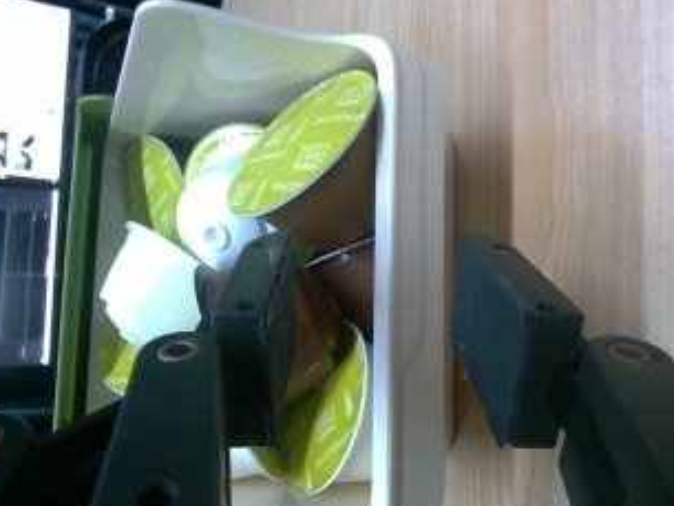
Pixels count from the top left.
Depth reading at pixel 257,162? Around 14.2 cm
Check if pixel 350,233 is closer to camera than pixel 56,164. Yes
Pixel 641,111 — depth? Around 11.9 cm
How far is it from pixel 467,109 over to pixel 257,144? Around 8.0 cm
In this picture, how far from the camera is pixel 149,93? Around 16.5 cm
